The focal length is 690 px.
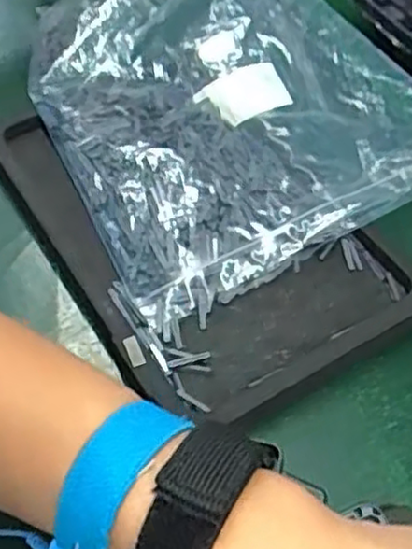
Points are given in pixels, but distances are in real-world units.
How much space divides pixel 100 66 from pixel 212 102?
7.6 centimetres

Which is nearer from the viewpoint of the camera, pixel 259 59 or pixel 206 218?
pixel 206 218

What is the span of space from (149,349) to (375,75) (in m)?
0.242

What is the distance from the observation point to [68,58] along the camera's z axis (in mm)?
440

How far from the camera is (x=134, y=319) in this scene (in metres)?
0.348

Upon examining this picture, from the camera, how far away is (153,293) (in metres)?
0.357

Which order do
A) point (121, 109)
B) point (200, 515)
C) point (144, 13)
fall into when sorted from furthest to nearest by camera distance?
point (144, 13)
point (121, 109)
point (200, 515)

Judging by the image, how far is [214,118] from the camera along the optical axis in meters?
0.431

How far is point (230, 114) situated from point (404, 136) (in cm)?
10.8

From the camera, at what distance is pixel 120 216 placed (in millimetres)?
382

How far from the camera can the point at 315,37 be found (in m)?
0.481

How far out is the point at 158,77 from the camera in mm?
459

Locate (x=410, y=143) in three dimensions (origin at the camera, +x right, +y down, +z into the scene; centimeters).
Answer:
(12.3, -7.9, 41.3)

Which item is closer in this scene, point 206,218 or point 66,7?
point 206,218

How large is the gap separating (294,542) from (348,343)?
16.1 centimetres

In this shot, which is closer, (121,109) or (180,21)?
(121,109)

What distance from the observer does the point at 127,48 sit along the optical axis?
45.6 centimetres

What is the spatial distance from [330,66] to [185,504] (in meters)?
0.348

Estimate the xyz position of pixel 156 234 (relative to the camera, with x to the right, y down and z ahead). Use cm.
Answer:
(-2.6, -2.1, 36.9)

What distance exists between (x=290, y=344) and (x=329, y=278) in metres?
0.047

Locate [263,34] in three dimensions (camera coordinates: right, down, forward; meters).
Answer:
(0.039, -0.162, 0.467)

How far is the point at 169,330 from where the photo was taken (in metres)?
0.347

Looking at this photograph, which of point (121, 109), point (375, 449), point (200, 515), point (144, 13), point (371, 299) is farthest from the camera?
point (144, 13)
